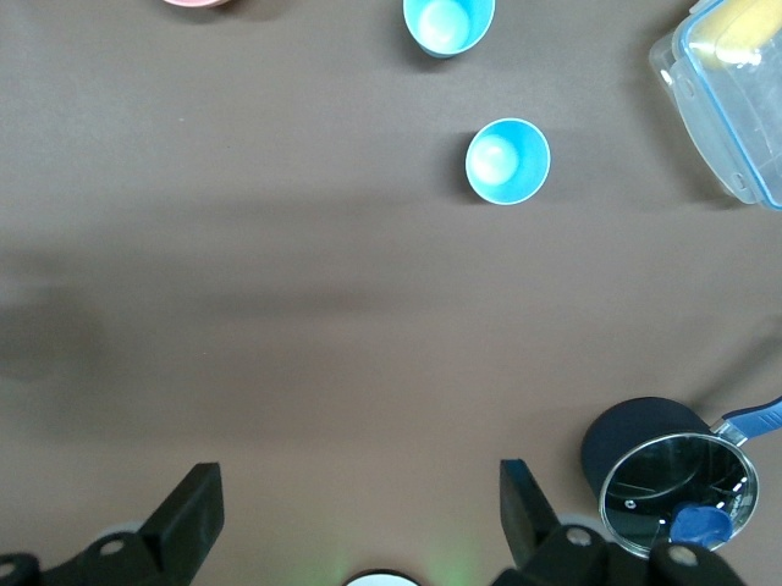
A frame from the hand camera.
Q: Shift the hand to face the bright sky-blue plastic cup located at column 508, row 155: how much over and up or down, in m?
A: 0.135 to the right; 0.166 up
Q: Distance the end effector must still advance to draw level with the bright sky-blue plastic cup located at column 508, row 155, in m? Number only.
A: 0.352
